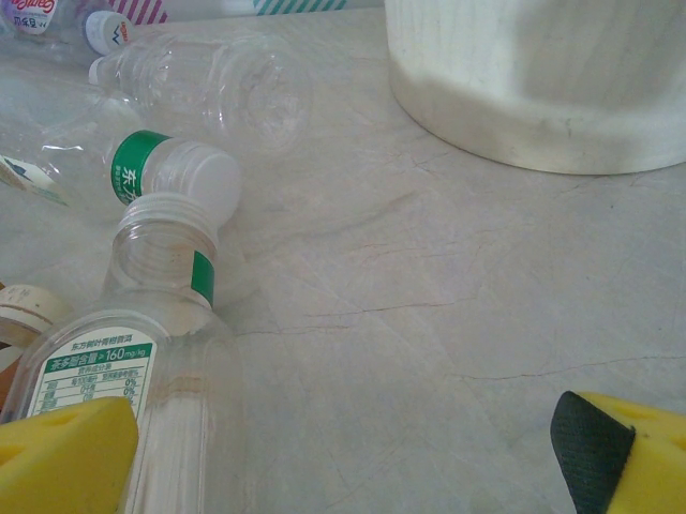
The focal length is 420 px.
Ignoring sideways offset, the frosted white cap seen at (175, 208) is ahead of the fingertips along the gripper's pointing direction by 0.092 metres.
In this image, the frosted white cap seen at (175, 208) sits on the gripper's left.
In gripper coordinates, the vertical delta from the gripper's pointing axis to the frosted white cap seen at (175, 208) is 0.016 metres up.
